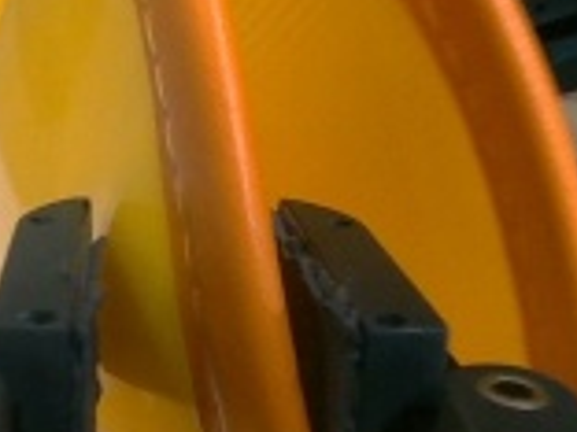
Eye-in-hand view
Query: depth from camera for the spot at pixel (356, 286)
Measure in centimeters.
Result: 9.0 centimeters
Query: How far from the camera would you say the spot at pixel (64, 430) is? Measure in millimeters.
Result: 76 millimeters
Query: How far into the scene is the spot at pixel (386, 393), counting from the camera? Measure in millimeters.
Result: 82 millimeters
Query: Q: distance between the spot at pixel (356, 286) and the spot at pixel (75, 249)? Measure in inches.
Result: 1.3 inches
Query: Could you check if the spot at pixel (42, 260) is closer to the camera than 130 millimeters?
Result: yep
